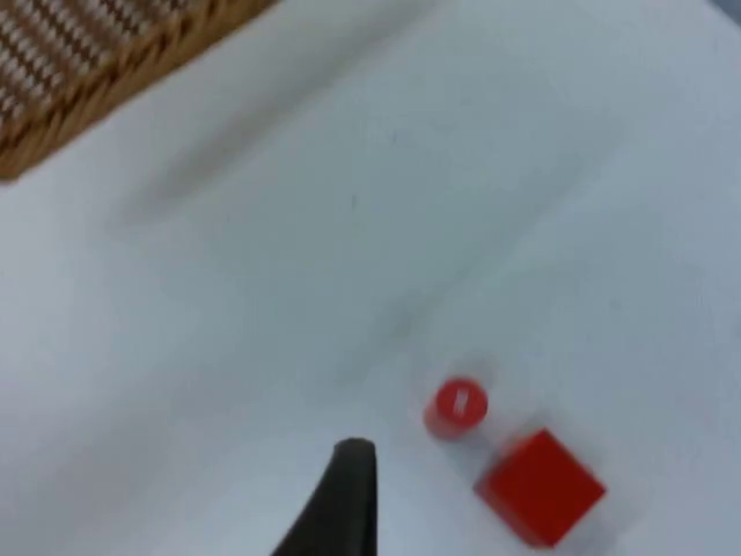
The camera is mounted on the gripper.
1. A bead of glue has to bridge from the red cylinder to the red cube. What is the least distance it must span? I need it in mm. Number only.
23
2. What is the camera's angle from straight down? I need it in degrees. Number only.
20
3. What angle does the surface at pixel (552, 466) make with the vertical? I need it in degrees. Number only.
89
